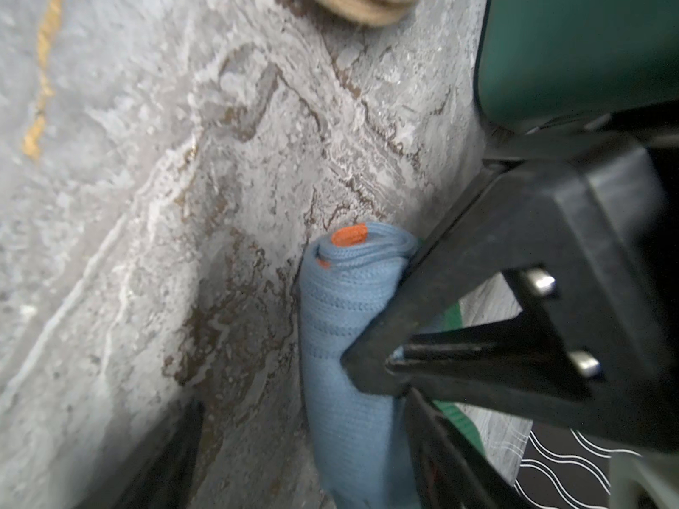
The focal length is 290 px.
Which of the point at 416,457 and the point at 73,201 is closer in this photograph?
the point at 73,201

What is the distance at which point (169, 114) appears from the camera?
7.0 cm

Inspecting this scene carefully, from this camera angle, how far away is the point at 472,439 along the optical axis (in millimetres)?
112

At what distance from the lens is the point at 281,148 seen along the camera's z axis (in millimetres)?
94

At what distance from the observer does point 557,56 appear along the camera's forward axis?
0.133m

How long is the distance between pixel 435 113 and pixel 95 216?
0.480ft

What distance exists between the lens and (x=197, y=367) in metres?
0.091

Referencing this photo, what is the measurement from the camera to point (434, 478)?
8.5 cm

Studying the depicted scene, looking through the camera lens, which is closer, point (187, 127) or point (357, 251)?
point (187, 127)

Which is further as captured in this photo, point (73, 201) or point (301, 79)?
point (301, 79)

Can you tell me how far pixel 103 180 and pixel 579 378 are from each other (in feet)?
0.403

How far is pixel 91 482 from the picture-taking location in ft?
0.249

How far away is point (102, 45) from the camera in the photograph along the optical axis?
58 mm

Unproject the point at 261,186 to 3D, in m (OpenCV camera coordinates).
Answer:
(-0.026, -0.021, 0.092)

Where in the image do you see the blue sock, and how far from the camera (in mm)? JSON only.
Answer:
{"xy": [327, 350], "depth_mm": 100}

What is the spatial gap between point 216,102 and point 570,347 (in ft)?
0.345

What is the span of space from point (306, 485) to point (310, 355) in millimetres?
83

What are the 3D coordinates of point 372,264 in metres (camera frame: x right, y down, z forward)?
(0.009, 0.003, 0.092)
